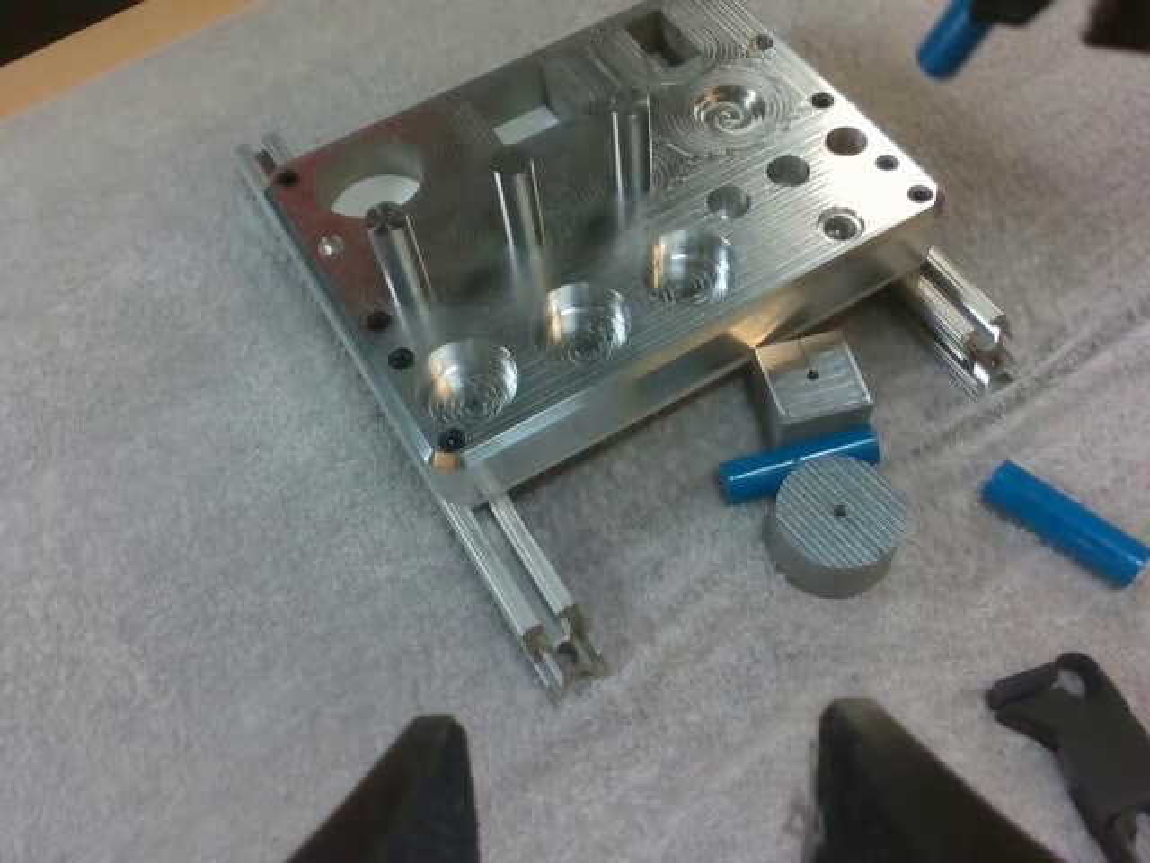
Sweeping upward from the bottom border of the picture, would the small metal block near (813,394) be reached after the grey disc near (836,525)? yes
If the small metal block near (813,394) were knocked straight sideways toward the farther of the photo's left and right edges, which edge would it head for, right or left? left
